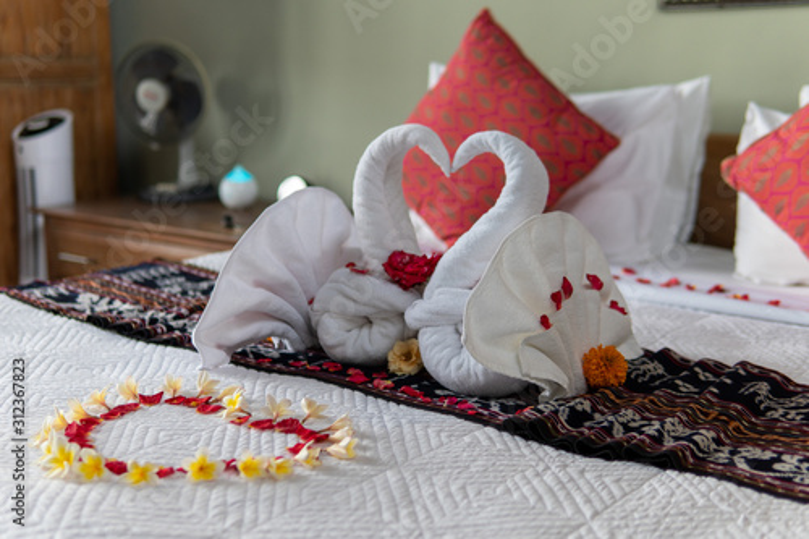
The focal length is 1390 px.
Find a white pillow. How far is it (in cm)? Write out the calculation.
Position in the image: (644, 169)
Endpoints: (617, 261), (669, 84)
Span in pixels = √((669 - 617)² + (261 - 84)²) = 184 px
Physical span ≈ 42.2 cm
Depth = focal length · physical span / span in pixels = 1390 · 42.2 / 184 = 318.8 cm
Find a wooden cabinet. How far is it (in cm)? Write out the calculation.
Position in the image: (136, 233)
Endpoints: (46, 240), (254, 219)
Span in pixels = √((254 - 46)² + (240 - 219)²) = 209 px
Physical span ≈ 57.9 cm
Depth = focal length · physical span / span in pixels = 1390 · 57.9 / 209 = 385.1 cm
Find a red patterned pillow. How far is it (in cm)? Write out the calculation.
Position in the image: (500, 107)
Endpoints: (418, 212), (544, 76)
Span in pixels = √((544 - 418)² + (212 - 76)²) = 185 px
Physical span ≈ 42.5 cm
Depth = focal length · physical span / span in pixels = 1390 · 42.5 / 185 = 319.3 cm
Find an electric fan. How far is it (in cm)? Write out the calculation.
Position in the image: (165, 114)
Endpoints: (148, 44), (186, 199)
Span in pixels = √((186 - 148)² + (199 - 44)²) = 160 px
Physical span ≈ 45.3 cm
Depth = focal length · physical span / span in pixels = 1390 · 45.3 / 160 = 393.5 cm
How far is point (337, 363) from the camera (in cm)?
247.3
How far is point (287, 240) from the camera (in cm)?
253.5
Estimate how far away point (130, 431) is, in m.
2.197
